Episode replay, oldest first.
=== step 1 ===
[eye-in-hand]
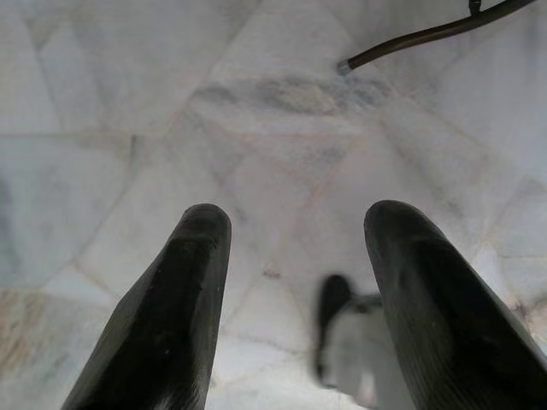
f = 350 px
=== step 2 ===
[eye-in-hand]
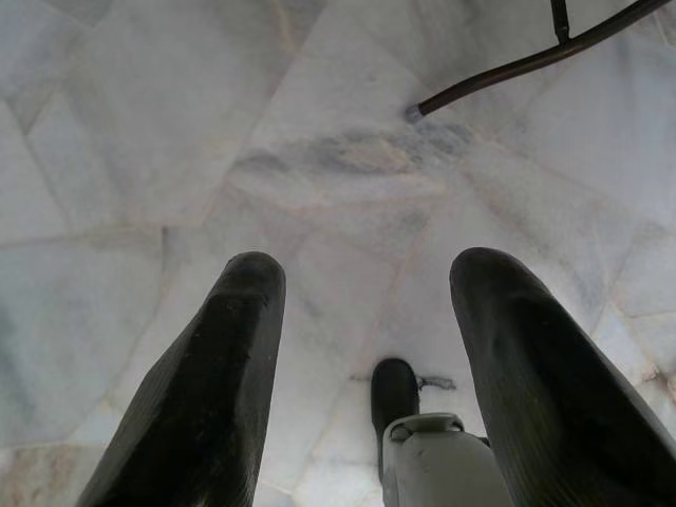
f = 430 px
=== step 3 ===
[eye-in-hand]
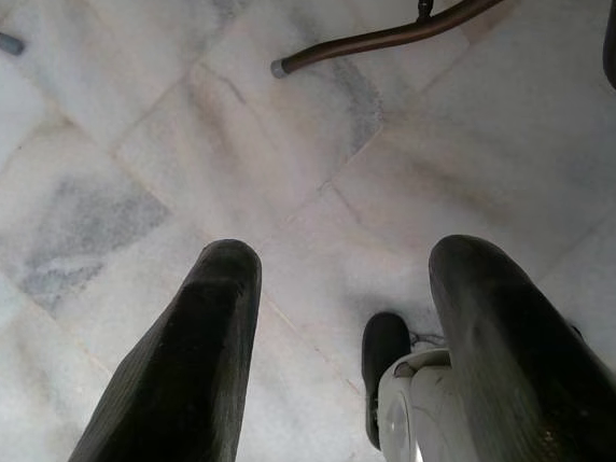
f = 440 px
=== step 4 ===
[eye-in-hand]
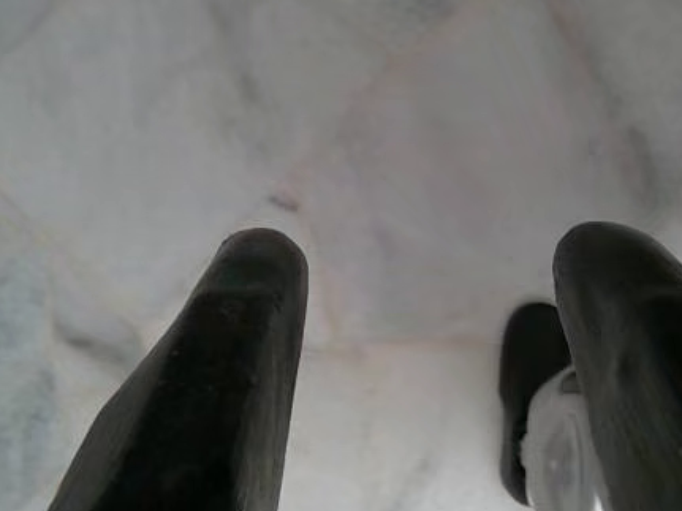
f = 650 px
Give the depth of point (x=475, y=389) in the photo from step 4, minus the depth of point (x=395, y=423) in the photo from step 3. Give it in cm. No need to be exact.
27 centimetres
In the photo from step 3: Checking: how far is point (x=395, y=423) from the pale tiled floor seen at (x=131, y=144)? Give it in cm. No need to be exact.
54 centimetres
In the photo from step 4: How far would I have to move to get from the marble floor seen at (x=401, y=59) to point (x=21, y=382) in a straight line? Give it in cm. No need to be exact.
49 centimetres
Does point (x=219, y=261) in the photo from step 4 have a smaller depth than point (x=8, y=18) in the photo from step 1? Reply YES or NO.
YES
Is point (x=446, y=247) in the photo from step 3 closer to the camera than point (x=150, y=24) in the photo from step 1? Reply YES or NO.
YES
